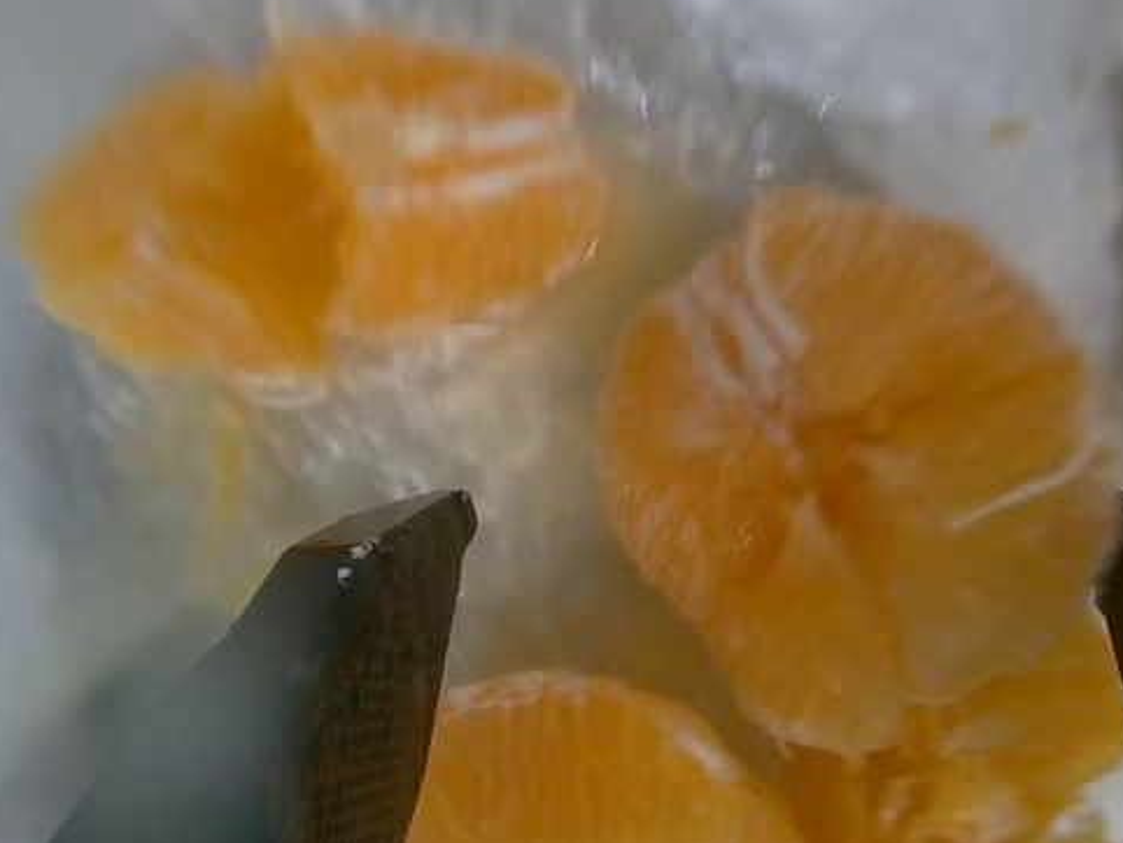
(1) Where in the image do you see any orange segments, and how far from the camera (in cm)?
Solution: (853, 462), 10cm
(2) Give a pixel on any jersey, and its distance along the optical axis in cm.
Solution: I'd need a view that shows the jersey, and this one doesn't.
